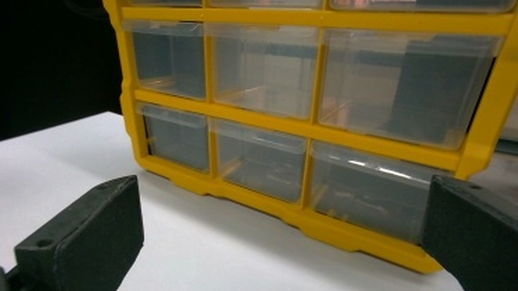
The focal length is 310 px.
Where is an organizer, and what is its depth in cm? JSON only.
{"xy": [322, 119], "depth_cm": 27.5}
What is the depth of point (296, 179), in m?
0.319
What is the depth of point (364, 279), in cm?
27.1
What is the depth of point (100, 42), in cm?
143.4
